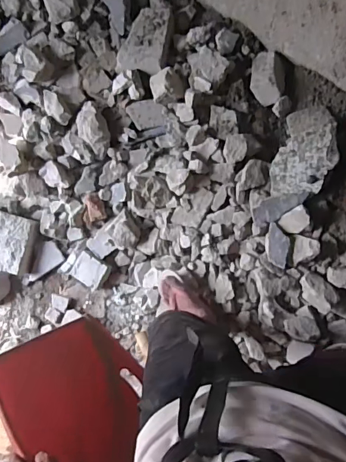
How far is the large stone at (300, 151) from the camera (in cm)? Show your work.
Opposite edges: (310, 107), (309, 193)
Physical size ≈ 27.6 cm
Size in pixels = sqrt((310 - 309)^2 + (193 - 107)^2) = 86 px
Focal length ≈ 420 px
Distance = focal length * physical size / size in pixels = 420 * 27.6 / 86 = 134.8 cm
